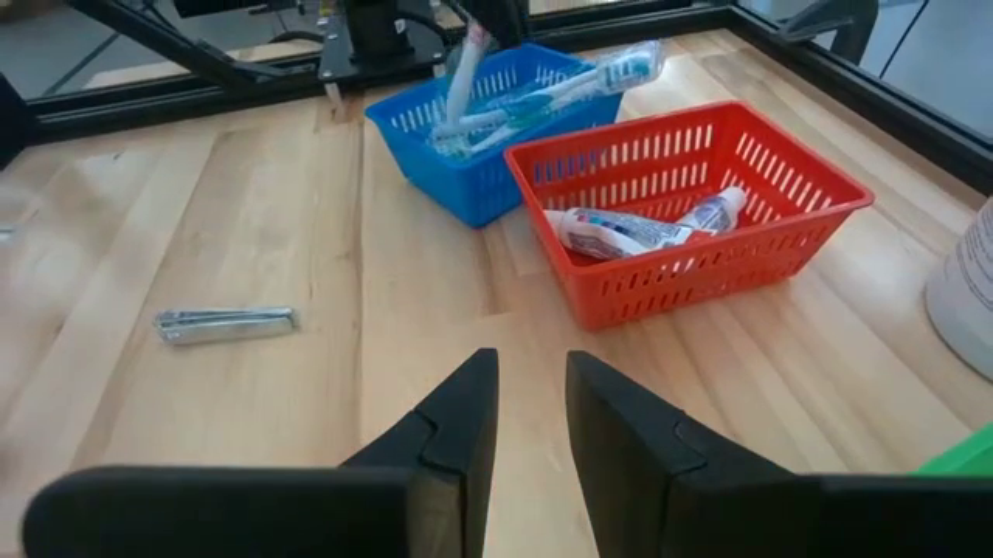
Seen from the camera, the offset of the white toothpaste tube at (608, 234) from the red basket at (643, 165) is 3.1 cm to the left, 4.8 cm down and 4.3 cm back.
Left/right direction to push the blue basket at (470, 185) to the red basket at (643, 165): right.
